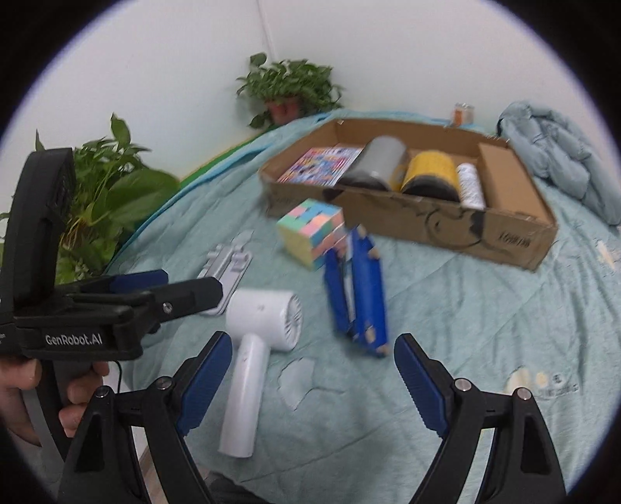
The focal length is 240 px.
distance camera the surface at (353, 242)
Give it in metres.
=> It's about 0.233 m away.
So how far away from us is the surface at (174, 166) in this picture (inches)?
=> It's roughly 27.2 in from the lens.
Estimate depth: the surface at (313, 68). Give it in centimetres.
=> Somewhere near 75.4 cm.
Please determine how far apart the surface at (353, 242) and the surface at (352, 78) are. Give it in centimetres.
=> I get 101.5 cm.
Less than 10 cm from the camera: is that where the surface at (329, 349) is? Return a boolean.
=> False
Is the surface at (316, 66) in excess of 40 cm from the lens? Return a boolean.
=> True
